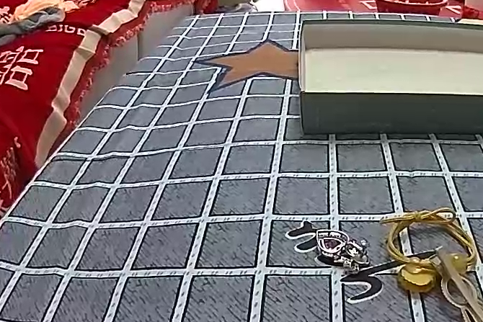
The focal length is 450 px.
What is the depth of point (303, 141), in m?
0.332
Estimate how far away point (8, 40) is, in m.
1.023
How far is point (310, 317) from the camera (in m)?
0.210
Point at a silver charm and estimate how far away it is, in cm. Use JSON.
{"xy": [337, 248], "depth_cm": 24.1}
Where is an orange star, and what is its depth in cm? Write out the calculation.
Position in the image: (269, 60)
Endpoints: (218, 67), (297, 59)
Size in the image = sqrt((297 - 218)**2 + (67 - 59)**2) = 79 px
Physical size ~ 8.8 cm
Distance = focal length * physical size / size in the image = 450 * 8.8 / 79 = 50.1 cm
